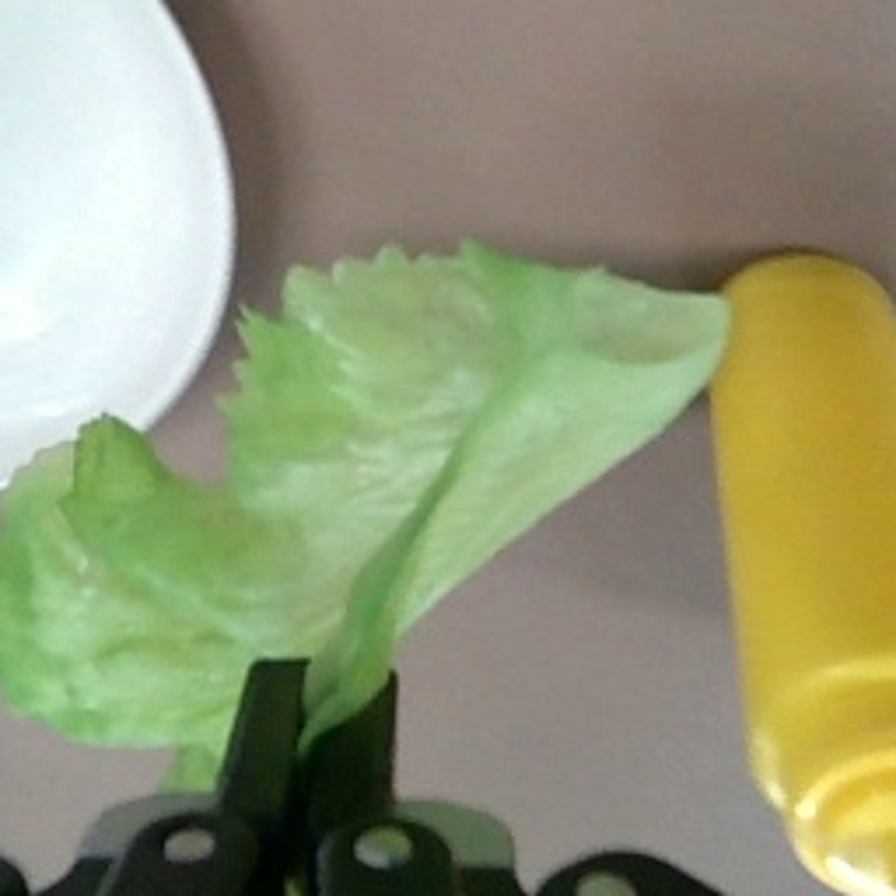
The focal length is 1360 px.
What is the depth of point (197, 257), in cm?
32.2
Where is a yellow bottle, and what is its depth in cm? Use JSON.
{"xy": [894, 729], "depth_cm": 20.3}
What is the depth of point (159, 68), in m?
0.302
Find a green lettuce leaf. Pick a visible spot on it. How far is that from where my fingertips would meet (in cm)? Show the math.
Where the fingertips would meet: pixel (329, 747), depth ≈ 16.4 cm
Green lettuce leaf: pixel (428, 404), depth ≈ 17.5 cm
Forward = object depth - fingertip depth = 17.5 - 16.4 = 1.1 cm
Right of the fingertips ≈ 1.2 cm
Down from the fingertips ≈ -4.0 cm
Distance = √(forward² + right² + down²) = √(1.1² + 1.2² + (-4.0)²) = 4.3 cm
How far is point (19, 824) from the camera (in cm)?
48.1
